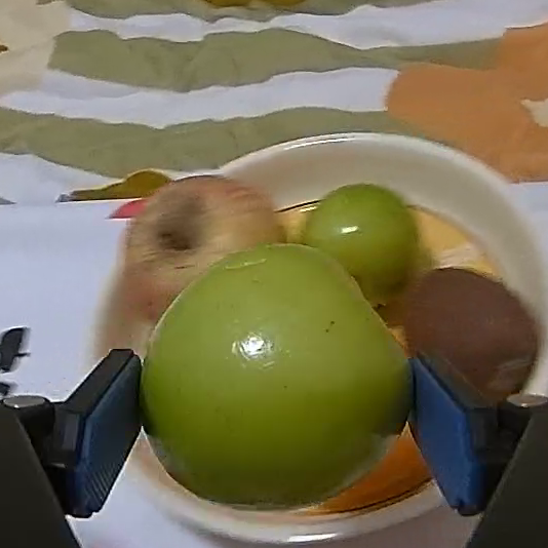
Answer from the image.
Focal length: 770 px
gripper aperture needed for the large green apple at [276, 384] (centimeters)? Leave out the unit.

4.6

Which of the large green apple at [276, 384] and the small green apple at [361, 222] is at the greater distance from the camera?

small green apple

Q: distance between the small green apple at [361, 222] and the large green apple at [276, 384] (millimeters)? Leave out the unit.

189

